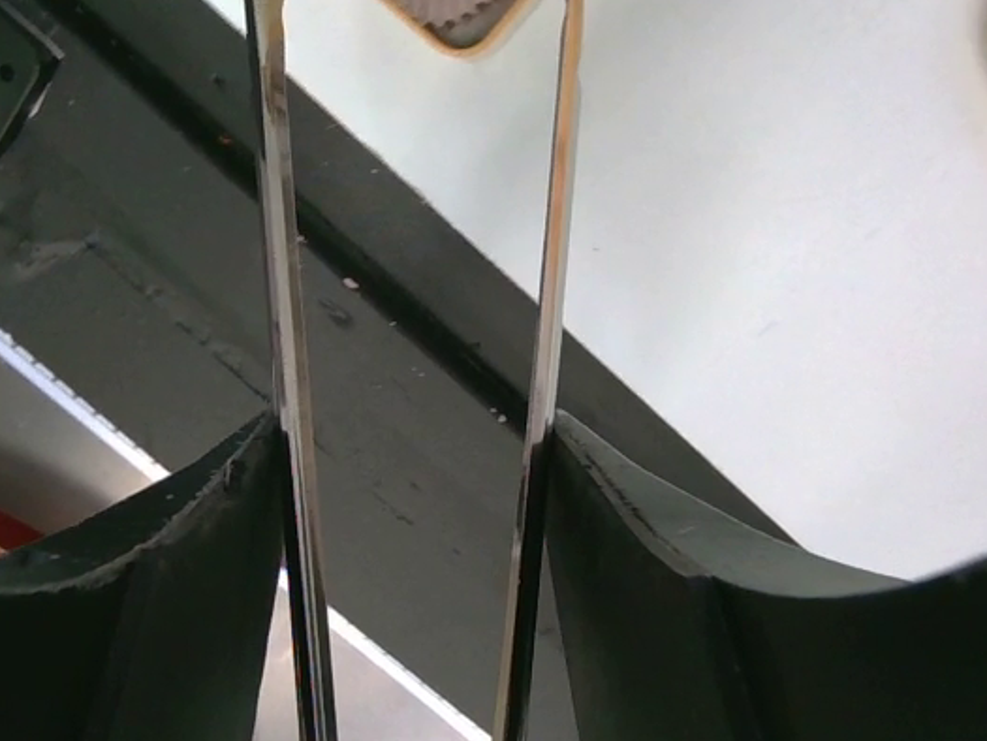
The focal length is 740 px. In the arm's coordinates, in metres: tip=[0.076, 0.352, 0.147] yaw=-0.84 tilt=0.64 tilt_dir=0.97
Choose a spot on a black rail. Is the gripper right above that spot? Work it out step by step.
Black rail: pixel (412, 337)
Where the gripper would land: (481, 289)
Error right in the picture ≈ -0.026 m
Error up in the picture ≈ -0.018 m
Picture right, in the arm's axes = (cos(yaw), sin(yaw)) = (cos(-0.84), sin(-0.84)) = (0.667, -0.745)
Picture up, in the arm's axes = (-sin(yaw), cos(yaw)) = (0.745, 0.667)
Move = error right × picture right + error up × picture up = -0.026 × (0.667, -0.745) + (-0.018) × (0.745, 0.667) = (-0.031, 0.007) m
New position = tip + move = (0.076, 0.352) + (-0.031, 0.007) = (0.045, 0.359) m
Length of the move = √((-0.031)² + 0.007²) = 0.032 m
Lined up (within 0.02 m)? 0.032 ≥ 0.02, so no
